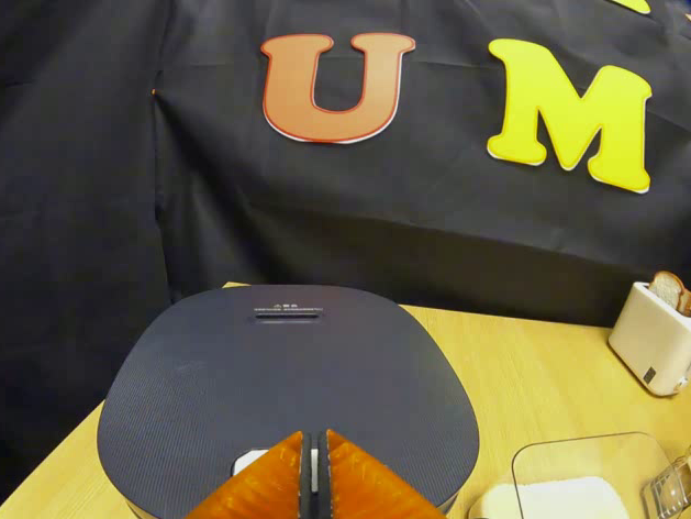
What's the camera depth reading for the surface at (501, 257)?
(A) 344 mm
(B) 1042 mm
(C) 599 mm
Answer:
C
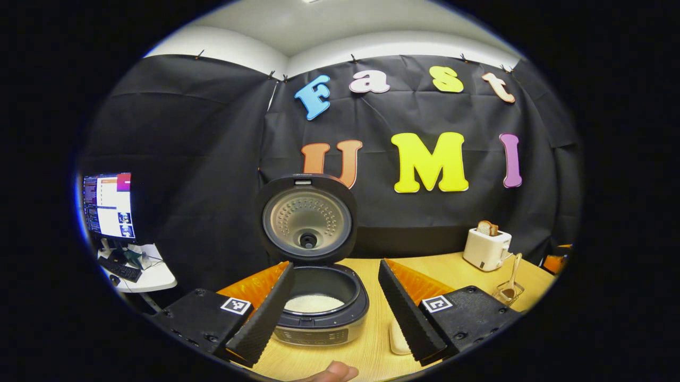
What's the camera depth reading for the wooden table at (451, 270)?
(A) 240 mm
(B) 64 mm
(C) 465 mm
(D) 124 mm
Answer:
C
